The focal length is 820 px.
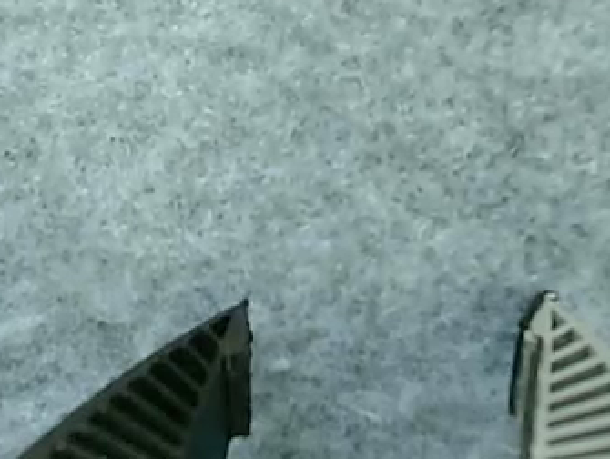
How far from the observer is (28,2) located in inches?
5.52

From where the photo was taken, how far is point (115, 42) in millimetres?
137

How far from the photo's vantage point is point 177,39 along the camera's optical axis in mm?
135

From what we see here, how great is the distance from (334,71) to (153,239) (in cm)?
4.0

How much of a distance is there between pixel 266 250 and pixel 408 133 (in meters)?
0.03

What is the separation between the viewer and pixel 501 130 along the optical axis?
0.12m

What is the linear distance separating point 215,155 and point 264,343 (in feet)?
0.10

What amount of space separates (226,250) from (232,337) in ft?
0.06

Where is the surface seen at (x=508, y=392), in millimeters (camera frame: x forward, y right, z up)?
(122, 30, -24)

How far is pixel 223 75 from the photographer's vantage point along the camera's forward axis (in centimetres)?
13.4

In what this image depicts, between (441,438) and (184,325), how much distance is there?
0.141ft

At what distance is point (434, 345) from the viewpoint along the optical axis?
125 mm

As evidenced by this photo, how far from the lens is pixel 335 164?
12.9 centimetres

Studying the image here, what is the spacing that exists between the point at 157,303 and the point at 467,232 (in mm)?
50

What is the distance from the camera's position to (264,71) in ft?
0.43

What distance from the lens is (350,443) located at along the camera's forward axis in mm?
125

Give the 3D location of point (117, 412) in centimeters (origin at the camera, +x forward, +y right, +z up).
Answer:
(9.9, -2.2, -2.2)

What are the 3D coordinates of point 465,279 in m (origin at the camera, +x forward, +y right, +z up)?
(0.124, 0.024, -0.007)
